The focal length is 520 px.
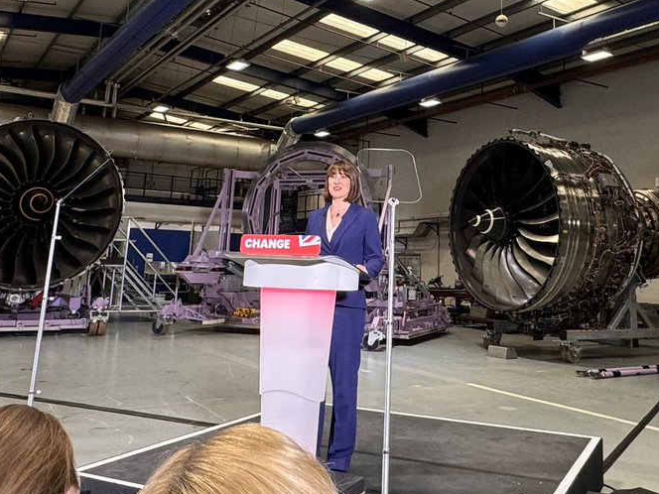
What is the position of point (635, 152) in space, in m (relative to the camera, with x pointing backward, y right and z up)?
(-9.18, 5.72, 1.77)

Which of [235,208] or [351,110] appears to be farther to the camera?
[235,208]

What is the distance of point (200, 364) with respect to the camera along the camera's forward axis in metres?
5.53

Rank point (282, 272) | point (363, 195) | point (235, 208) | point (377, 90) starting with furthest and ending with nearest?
point (235, 208), point (377, 90), point (363, 195), point (282, 272)

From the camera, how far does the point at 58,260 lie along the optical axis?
629 centimetres

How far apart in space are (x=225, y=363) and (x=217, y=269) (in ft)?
8.43

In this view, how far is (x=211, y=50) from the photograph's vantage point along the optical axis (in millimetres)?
10937

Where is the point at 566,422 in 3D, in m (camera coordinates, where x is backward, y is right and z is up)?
(-3.33, 1.59, -1.18)

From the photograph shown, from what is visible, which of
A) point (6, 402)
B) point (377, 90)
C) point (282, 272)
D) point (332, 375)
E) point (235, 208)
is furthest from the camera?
point (235, 208)

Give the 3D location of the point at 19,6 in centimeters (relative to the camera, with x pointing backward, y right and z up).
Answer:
(-914, -511, 400)

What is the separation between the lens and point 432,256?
42.5 feet

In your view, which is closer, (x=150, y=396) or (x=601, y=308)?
(x=150, y=396)

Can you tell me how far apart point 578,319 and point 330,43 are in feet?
23.5

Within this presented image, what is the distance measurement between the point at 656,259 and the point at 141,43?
7.51 m

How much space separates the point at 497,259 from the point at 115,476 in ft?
14.9

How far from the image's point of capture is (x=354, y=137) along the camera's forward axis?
15.3m

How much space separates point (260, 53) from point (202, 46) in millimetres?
1360

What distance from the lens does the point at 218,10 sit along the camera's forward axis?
7865 mm

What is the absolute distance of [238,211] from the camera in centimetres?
1424

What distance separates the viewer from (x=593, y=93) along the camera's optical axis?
33.3 feet

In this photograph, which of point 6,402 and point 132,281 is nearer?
point 6,402

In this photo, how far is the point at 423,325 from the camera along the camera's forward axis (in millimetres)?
7788

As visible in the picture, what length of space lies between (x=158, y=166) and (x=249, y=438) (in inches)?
694
